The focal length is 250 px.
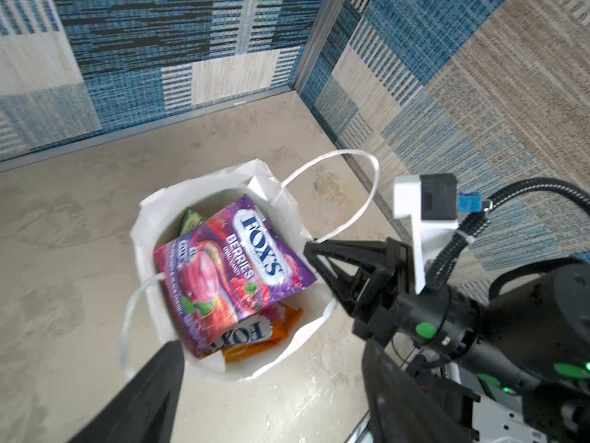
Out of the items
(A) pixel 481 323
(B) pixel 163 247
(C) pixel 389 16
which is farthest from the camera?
(C) pixel 389 16

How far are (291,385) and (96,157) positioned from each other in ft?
1.84

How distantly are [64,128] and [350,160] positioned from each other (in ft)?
2.34

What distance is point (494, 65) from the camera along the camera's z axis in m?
0.47

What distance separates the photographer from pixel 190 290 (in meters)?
0.27

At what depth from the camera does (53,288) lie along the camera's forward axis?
1.197ft

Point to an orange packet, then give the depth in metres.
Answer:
[259, 343], 0.318 metres

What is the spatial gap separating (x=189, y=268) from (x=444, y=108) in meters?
0.58

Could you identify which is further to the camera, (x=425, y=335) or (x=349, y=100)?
(x=349, y=100)

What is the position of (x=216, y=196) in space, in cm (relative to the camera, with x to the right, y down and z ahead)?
(-10.9, -3.2, 32.7)

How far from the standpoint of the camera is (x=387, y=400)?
0.08m

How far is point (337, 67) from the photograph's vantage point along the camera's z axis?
687 millimetres

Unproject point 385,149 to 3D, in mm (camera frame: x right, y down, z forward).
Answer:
(237, -180, 684)

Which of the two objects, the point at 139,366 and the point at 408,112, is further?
the point at 408,112

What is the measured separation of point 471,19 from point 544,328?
20.01 inches

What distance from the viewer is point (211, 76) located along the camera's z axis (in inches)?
22.68

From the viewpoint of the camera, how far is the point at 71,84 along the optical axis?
39.3 centimetres

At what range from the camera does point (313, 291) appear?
0.31 m
